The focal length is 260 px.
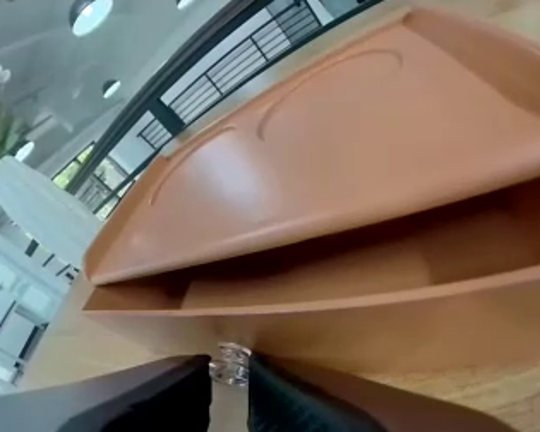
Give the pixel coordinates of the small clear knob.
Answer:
[228, 362]

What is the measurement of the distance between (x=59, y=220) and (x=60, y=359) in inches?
8.70

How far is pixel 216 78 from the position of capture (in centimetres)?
568.5

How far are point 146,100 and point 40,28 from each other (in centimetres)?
431.7

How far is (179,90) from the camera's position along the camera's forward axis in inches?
229.28

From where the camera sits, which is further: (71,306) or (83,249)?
(71,306)

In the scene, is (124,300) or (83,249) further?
(83,249)

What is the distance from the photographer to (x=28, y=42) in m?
2.579

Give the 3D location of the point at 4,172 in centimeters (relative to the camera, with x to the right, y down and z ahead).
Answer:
(-29.0, -5.3, 19.7)

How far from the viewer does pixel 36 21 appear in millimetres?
2421

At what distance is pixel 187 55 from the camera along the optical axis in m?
0.764

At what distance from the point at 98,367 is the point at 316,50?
69.7 cm

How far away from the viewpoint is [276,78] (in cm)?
56.9

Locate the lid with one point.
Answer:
(362,155)

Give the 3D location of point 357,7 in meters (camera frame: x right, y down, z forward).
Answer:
(0.275, -0.608, 0.645)

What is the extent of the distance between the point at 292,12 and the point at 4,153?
6.729m

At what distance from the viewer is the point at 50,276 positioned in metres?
1.908

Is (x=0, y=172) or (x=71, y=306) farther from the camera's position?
(x=71, y=306)

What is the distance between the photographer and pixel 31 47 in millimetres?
2716
